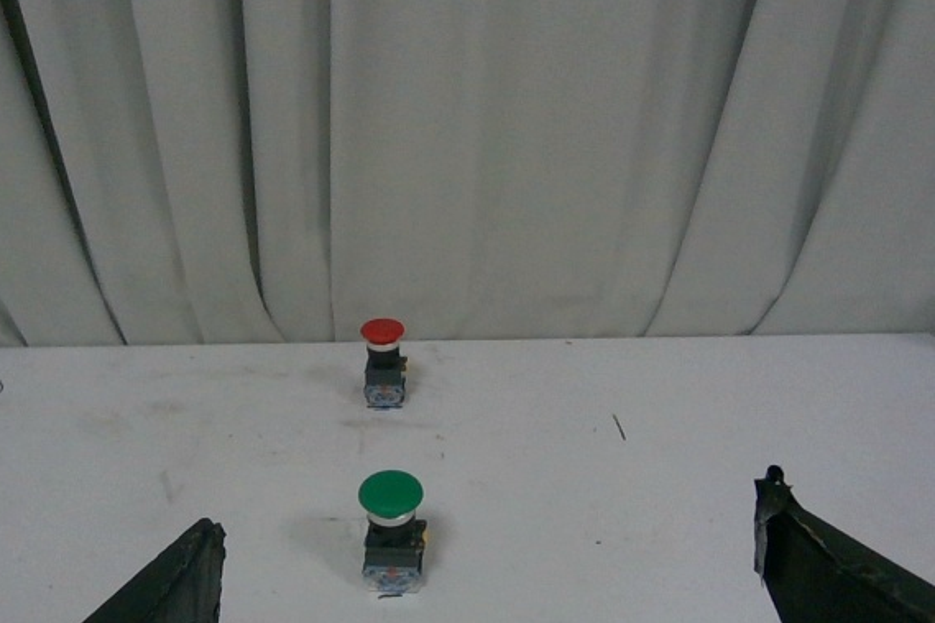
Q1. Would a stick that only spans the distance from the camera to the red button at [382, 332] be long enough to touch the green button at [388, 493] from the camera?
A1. yes

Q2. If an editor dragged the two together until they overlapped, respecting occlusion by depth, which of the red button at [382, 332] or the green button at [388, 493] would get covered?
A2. the red button

